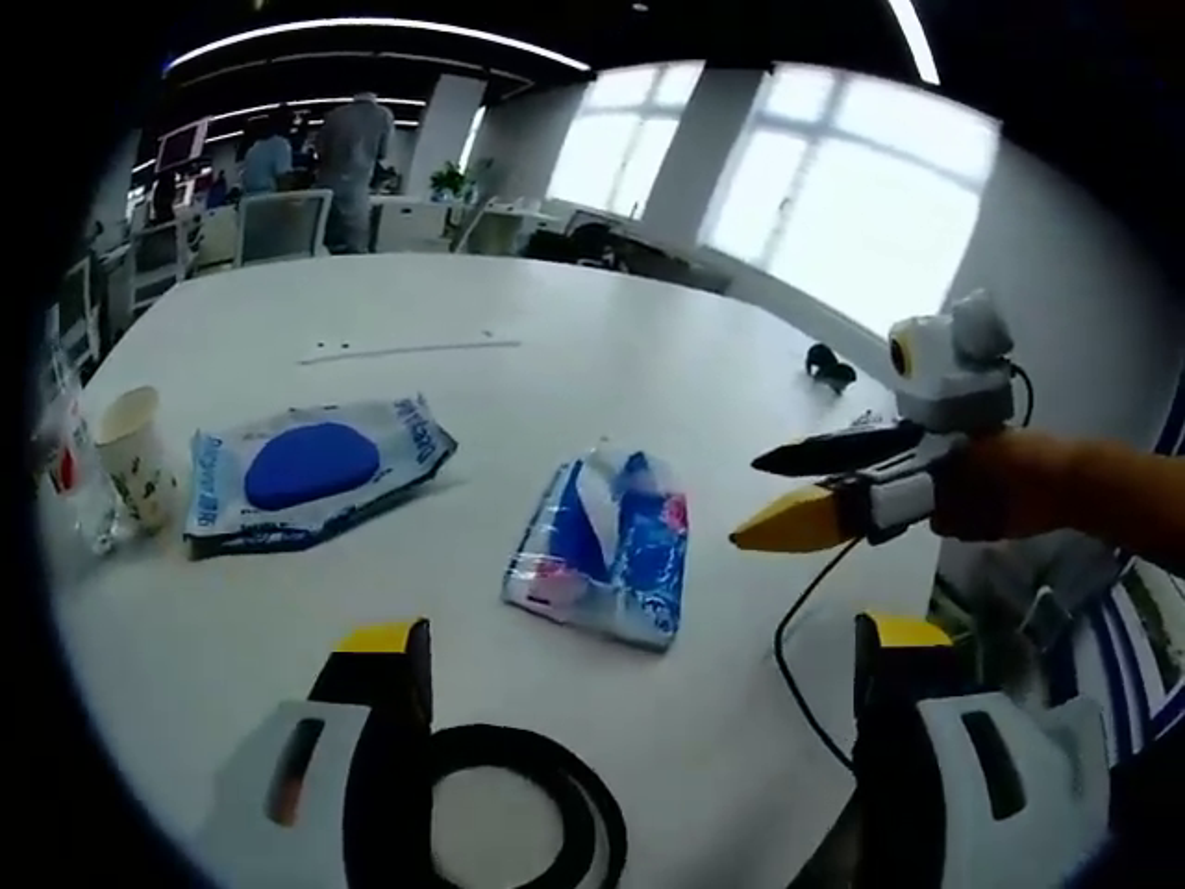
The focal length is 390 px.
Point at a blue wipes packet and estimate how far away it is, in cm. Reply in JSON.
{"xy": [598, 560], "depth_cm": 20.6}
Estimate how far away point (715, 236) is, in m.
2.505
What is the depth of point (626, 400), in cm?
45.6
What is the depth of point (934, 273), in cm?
153.8
